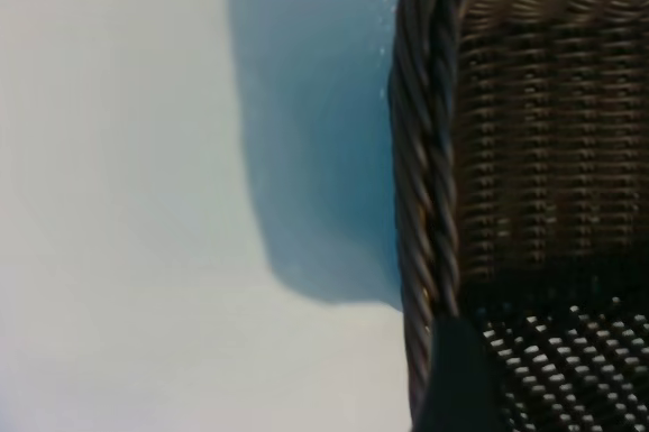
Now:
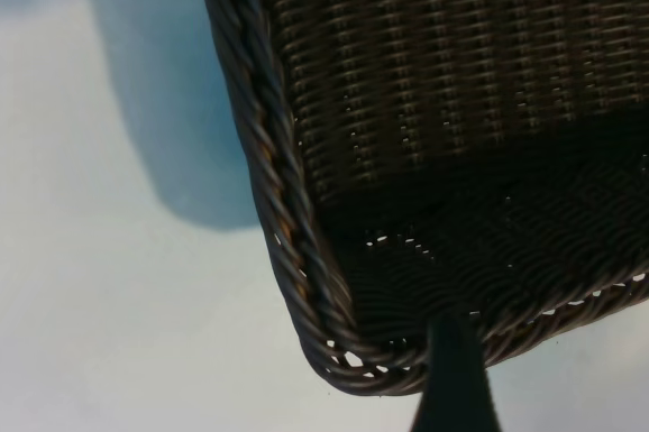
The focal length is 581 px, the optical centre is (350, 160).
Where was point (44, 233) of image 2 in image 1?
[142, 297]
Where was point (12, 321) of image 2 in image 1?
[99, 379]
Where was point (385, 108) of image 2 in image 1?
[510, 206]
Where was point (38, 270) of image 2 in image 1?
[131, 332]
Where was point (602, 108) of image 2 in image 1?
out of view
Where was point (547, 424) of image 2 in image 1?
out of view
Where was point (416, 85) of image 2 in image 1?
[546, 185]
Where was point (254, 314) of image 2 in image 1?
[333, 389]
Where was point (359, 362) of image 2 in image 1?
out of view
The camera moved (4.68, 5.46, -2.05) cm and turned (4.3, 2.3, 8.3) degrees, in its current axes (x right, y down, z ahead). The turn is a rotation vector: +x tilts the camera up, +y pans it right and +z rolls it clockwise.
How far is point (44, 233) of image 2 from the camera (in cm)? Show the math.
Match in image 1: (142, 297)
Lens distortion: small
Without the rotation = (142, 297) rotated by (-4.3, -2.3, -8.3) degrees = (136, 378)
Parallax in y = 378 - 233 = 145 px
Pixels from centre = 378 - 160 = 218 px
Depth = (focal length * move down - pixels from centre * move ahead) / parallax = (581 * 5.46 - 218 * (-2.05)) / 145 = (3172.26 - (-446.9)) / 145 = 3619.16 / 145 = 25.0 cm
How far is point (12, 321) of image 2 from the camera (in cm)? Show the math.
Match in image 1: (99, 379)
Lens distortion: small
Without the rotation = (99, 379) rotated by (-4.3, -2.3, -8.3) degrees = (101, 473)
Parallax in y = 473 - 321 = 152 px
Pixels from centre = 473 - 160 = 313 px
Depth = (focal length * move down - pixels from centre * move ahead) / parallax = (581 * 5.46 - 313 * (-2.05)) / 152 = (3172.26 - (-641.65)) / 152 = 3813.91 / 152 = 25.1 cm
